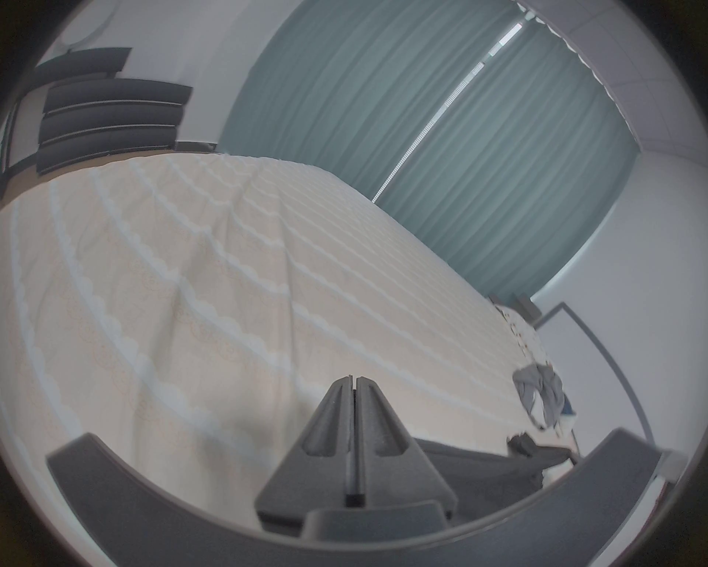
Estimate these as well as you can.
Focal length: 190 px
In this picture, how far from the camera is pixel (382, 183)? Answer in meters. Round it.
1.37 m from the camera.
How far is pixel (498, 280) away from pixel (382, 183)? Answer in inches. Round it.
52 in
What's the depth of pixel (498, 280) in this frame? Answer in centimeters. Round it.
Its depth is about 149 cm.
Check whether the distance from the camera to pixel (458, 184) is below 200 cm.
Yes
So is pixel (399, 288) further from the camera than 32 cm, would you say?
Yes
